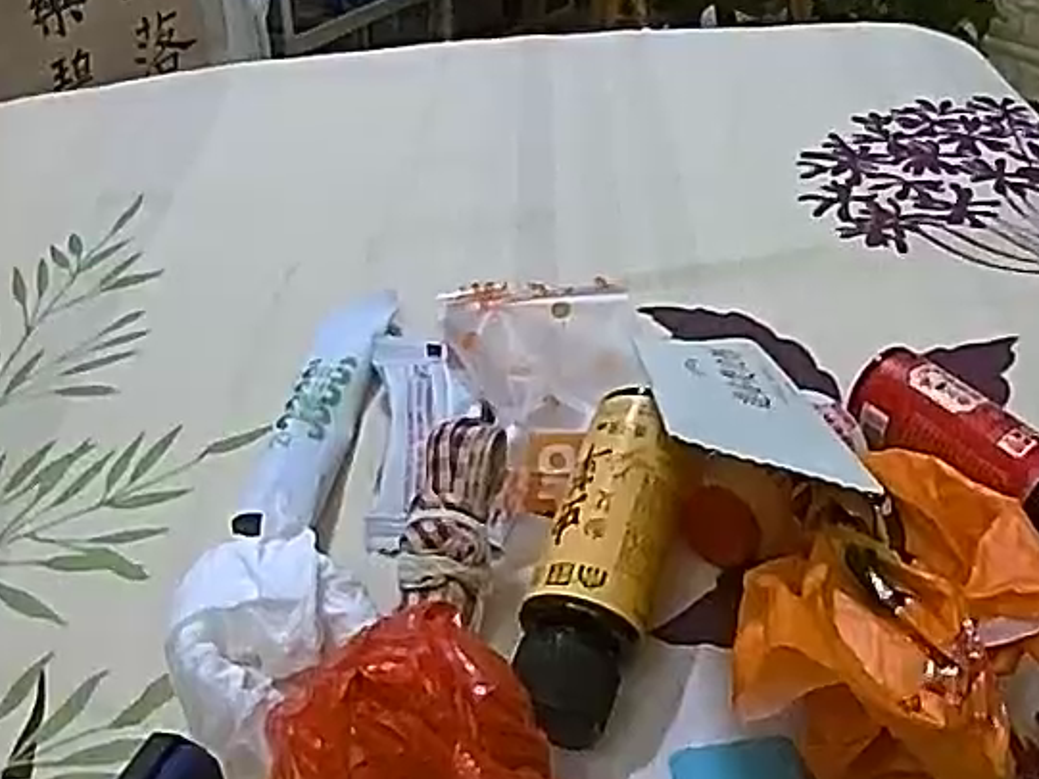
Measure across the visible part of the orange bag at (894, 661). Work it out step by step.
True size ≈ 5.8 cm
Edge pixels: (801, 753), (1033, 526)
Size in pixels = sqrt((1033 - 801)^2 + (753 - 526)^2) = 325 px
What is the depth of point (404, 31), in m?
1.48
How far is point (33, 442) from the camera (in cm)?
27.5
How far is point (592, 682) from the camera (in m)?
0.21
